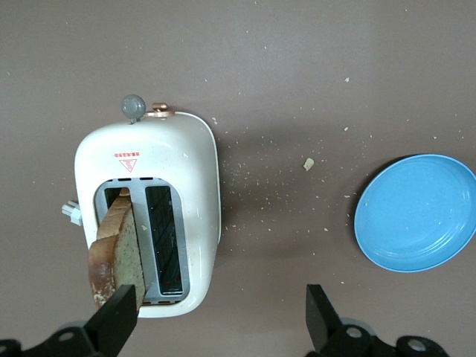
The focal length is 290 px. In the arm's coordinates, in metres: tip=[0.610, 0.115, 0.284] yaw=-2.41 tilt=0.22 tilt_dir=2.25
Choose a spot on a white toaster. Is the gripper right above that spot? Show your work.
White toaster: at (193, 170)
Spot straight below the gripper: (235, 164)
Error right in the image ≈ -0.037 m
Error up in the image ≈ 0.033 m (as if seen from straight overhead; perspective puts the point's pixel below the landing spot)
Image right, in the arm's axes = (cos(yaw), sin(yaw)) = (cos(-2.41), sin(-2.41)) = (-0.744, -0.668)
Image up, in the arm's axes = (-sin(yaw), cos(yaw)) = (0.668, -0.744)
Move = error right × image right + error up × image up = -0.037 × (-0.744, -0.668) + 0.033 × (0.668, -0.744) = (0.050, 0.000) m
New position = tip + move = (0.610, 0.115) + (0.050, 0.000) = (0.660, 0.115) m
Distance to move = √(0.050² + 0.000²) = 0.050 m
Lined up (within 0.02 m)? 0.050 ≥ 0.02, so no
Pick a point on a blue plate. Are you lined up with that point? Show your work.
Blue plate: at (416, 216)
Spot straight below the gripper: (235, 164)
Error right in the image ≈ 0.289 m
Error up in the image ≈ -0.089 m
Image right, in the arm's axes = (cos(yaw), sin(yaw)) = (cos(-2.41), sin(-2.41)) = (-0.744, -0.668)
Image up, in the arm's axes = (-sin(yaw), cos(yaw)) = (0.668, -0.744)
Move = error right × image right + error up × image up = 0.289 × (-0.744, -0.668) + (-0.089) × (0.668, -0.744) = (-0.274, -0.127) m
New position = tip + move = (0.610, 0.115) + (-0.274, -0.127) = (0.336, -0.012) m
Distance to move = √((-0.274)² + (-0.127)²) = 0.302 m
Lined up (within 0.02 m)? 0.302 ≥ 0.02, so no
